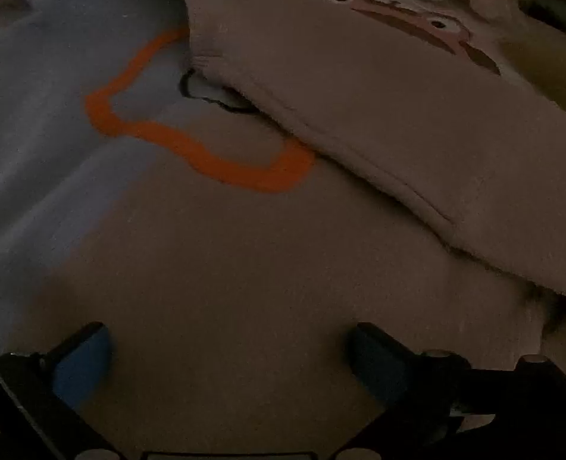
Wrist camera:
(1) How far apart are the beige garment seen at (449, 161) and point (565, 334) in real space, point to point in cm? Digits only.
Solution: 9.6
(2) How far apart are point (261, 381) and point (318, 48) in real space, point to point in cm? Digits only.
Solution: 17.6
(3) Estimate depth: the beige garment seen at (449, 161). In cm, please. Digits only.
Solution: 19.3
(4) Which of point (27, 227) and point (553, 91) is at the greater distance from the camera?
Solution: point (553, 91)
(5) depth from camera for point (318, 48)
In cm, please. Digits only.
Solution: 23.1
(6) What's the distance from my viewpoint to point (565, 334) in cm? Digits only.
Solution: 16.8
